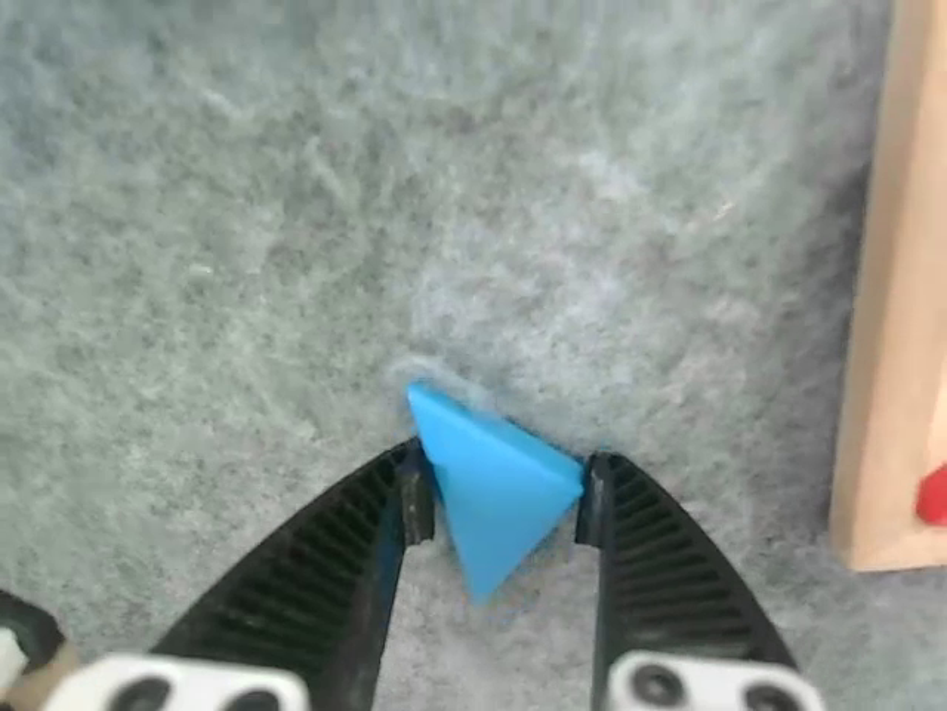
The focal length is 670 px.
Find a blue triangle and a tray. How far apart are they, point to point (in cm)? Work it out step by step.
Blue triangle: pixel (494, 470), depth: about 11.2 cm
Tray: pixel (875, 298), depth: about 9.6 cm
Gap across the image: about 6.1 cm
Depth gap = 11.2 - 9.6 = 1.6 cm
Total distance = sqrt(gap across the image^2 + depth gap^2) = sqrt(6.1^2 + 1.6^2) = 6.3 cm
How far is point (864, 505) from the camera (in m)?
0.110
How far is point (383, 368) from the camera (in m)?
0.111
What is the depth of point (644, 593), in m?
0.089
